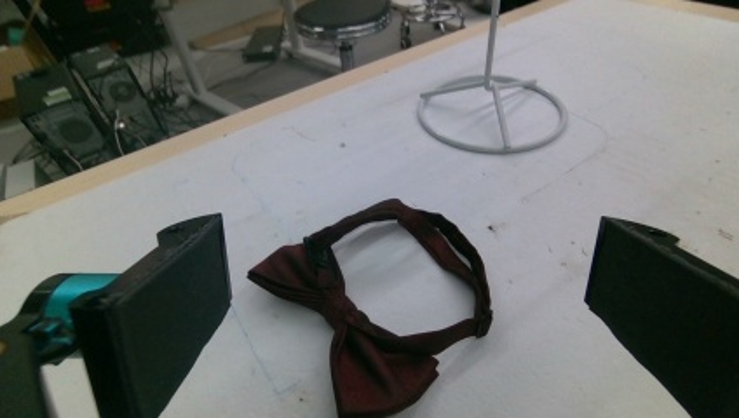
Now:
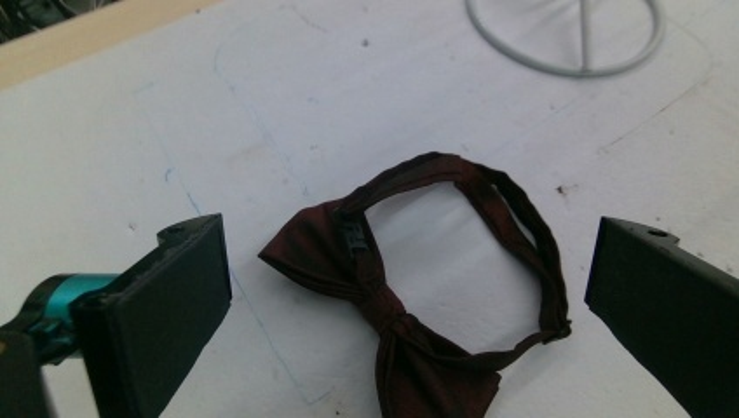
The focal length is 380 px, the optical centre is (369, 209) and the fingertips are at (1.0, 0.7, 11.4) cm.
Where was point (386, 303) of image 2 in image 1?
[340, 302]
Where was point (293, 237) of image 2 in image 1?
[274, 262]
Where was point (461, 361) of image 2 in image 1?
[399, 340]
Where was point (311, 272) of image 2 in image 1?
[284, 282]
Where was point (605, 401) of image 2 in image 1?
[535, 383]
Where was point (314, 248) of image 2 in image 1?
[289, 269]
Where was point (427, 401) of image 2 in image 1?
[371, 375]
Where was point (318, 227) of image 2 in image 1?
[294, 256]
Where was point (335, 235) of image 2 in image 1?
[306, 261]
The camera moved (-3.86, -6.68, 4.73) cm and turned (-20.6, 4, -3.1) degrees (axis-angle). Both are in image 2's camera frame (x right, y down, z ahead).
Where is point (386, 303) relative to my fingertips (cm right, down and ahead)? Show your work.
Same point in image 1: (340, 302)
Lens distortion: small
With the camera's turn undone = (340, 302) rotated by (20.6, -4, 3.1) degrees = (313, 161)
Shift in y = 161 − 303 = -142 px
Pixels from centre = 161 − 209 = -48 px
Depth = (focal length × move down − pixels from centre × move ahead) / shift = (380 × (-6.68) − (-48) × 4.73) / (-142) = (-2538.4 − (-227.04)) / (-142) = -2311.36 / (-142) = 16.3 cm
Right of the camera = (x − centre x) × depth / focal length = (386 − 369) × 16.3 / 380 = 0.7 cm
Down from the camera = (y − centre y) × depth / focal length = (303 − 209) × 16.3 / 380 = 4.0 cm
From the fingertips = (right, down, depth) − fingertips = (0.7, 4.0, 16.3) − (1.0, 0.7, 11.4) = (-0.3, 3.3, 4.9) cm
Is that point where the fingertips would close? no
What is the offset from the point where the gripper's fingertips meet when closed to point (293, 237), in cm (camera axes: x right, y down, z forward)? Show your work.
Same point in image 1: (274, 262)
Lens distortion: small
With the camera's turn undone = (274, 262) rotated by (20.6, -4, 3.1) degrees = (244, 117)
Shift in y = 117 − 237 = -120 px
Pixels from centre = 117 − 209 = -92 px
Depth = (focal length × move down − pixels from centre × move ahead) / shift = (380 × (-6.68) − (-92) × 4.73) / (-120) = (-2538.4 − (-435.16)) / (-120) = -2103.24 / (-120) = 17.5 cm
Right of the camera = (x − centre x) × depth / focal length = (293 − 369) × 17.5 / 380 = -3.5 cm
Down from the camera = (y − centre y) × depth / focal length = (237 − 209) × 17.5 / 380 = 1.3 cm
From the fingertips = (right, down, depth) − fingertips = (-3.5, 1.3, 17.5) − (1.0, 0.7, 11.4) = (-4.5, 0.6, 6.1) cm
Is that point where the fingertips would close? no
